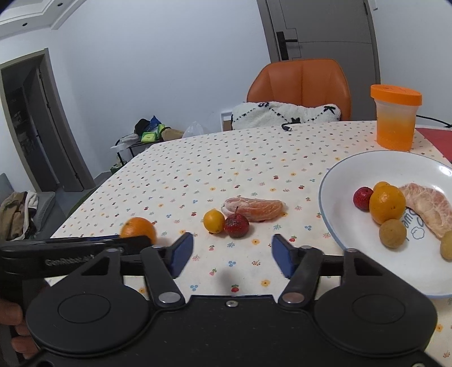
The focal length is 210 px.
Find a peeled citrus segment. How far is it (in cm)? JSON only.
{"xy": [256, 209], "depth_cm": 22.1}
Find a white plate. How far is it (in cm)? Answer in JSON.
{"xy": [338, 209], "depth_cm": 18.5}
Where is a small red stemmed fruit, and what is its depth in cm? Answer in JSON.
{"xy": [361, 198], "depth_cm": 18.8}
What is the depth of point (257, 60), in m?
1.429
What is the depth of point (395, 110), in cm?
25.3
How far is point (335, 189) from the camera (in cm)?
20.0
